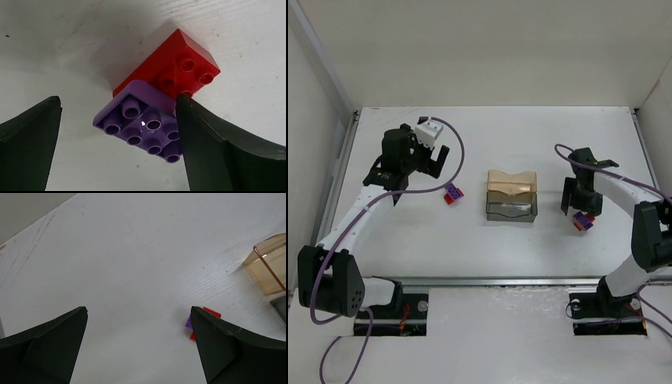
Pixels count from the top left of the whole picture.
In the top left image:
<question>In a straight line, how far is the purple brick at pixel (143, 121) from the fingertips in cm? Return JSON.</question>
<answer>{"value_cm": 1.8}</answer>
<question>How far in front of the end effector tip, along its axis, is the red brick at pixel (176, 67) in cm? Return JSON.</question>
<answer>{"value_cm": 1.2}</answer>
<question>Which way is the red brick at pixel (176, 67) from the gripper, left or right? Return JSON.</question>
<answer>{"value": "right"}</answer>
